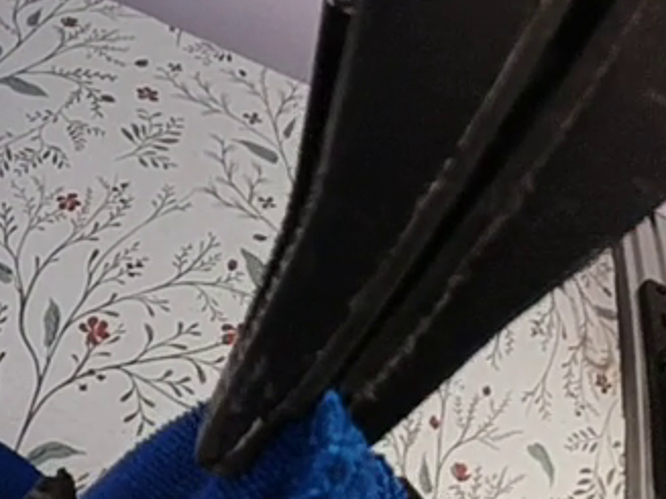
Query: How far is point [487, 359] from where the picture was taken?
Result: 42.3 centimeters, roughly.
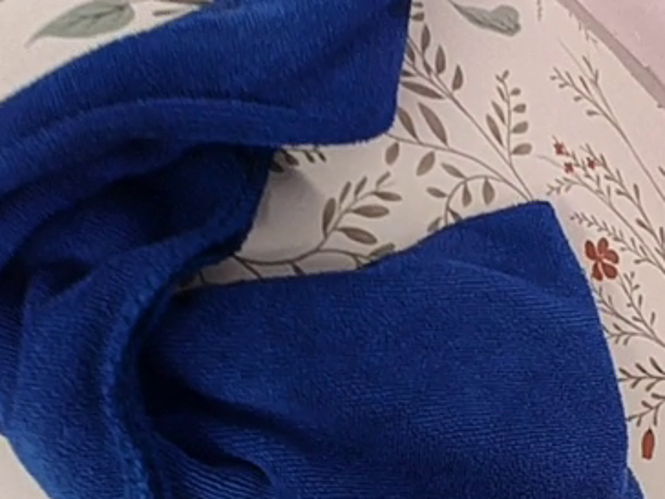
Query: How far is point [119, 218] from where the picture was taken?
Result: 13.6 centimeters, roughly.
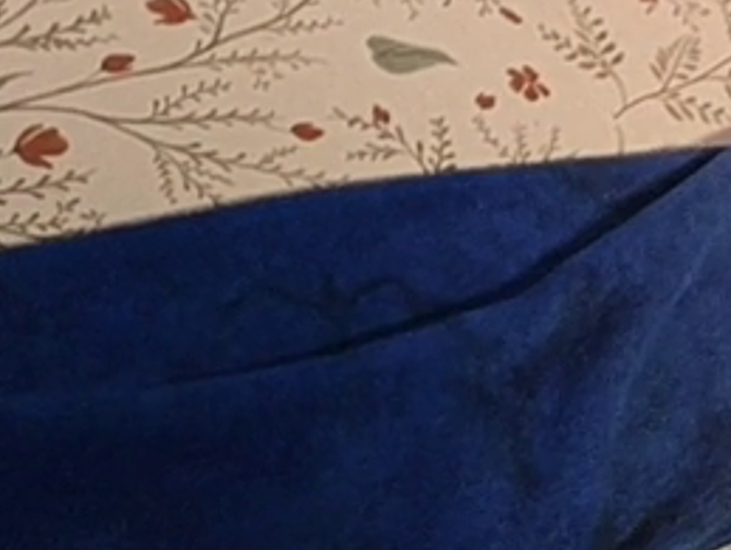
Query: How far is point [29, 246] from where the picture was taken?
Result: 23.6 centimeters, roughly.
